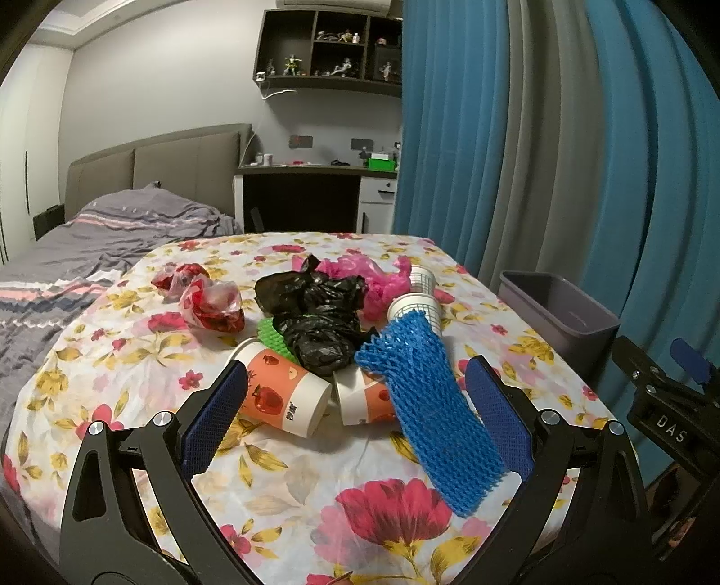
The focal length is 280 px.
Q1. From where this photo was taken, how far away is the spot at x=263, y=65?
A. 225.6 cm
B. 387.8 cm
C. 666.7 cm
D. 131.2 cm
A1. D

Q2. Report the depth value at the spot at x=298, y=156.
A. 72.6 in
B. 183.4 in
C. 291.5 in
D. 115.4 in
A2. A

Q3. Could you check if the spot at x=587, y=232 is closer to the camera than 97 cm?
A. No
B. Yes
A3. B

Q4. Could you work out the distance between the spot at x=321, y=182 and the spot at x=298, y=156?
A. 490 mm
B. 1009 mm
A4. A

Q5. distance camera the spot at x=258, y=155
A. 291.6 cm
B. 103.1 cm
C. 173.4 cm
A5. C

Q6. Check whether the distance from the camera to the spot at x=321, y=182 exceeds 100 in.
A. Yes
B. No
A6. B

